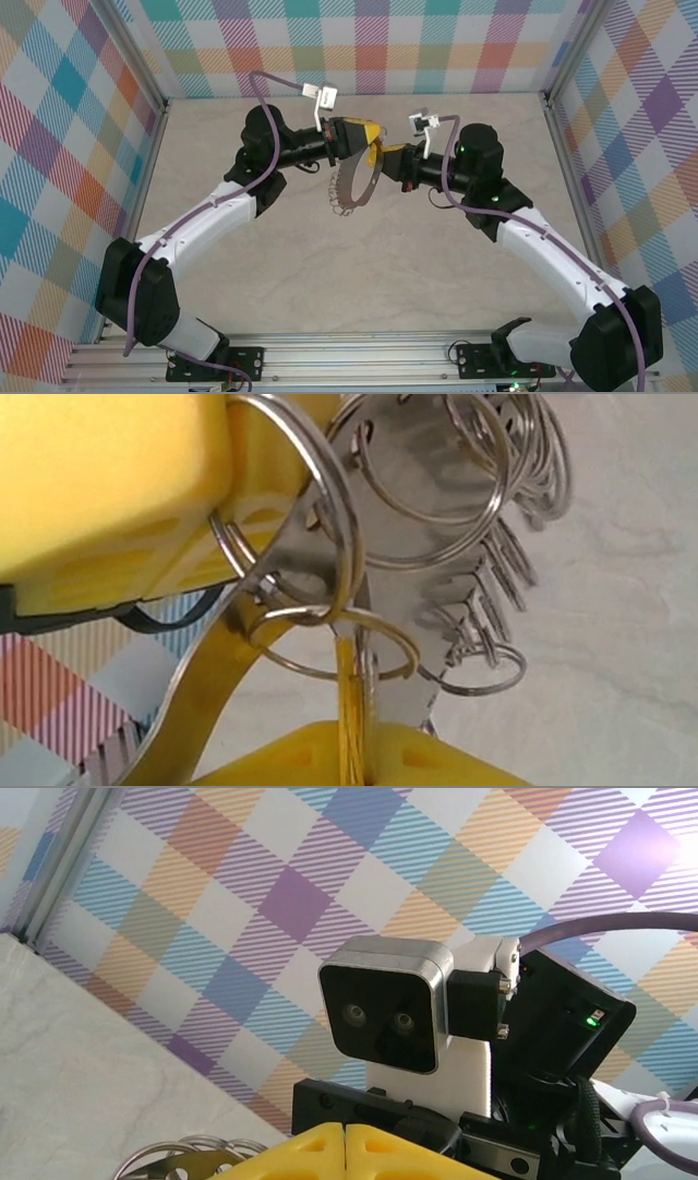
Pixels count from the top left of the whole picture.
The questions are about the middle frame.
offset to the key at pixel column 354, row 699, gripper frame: Left by 0 centimeters, up by 2 centimeters, back by 1 centimeter.
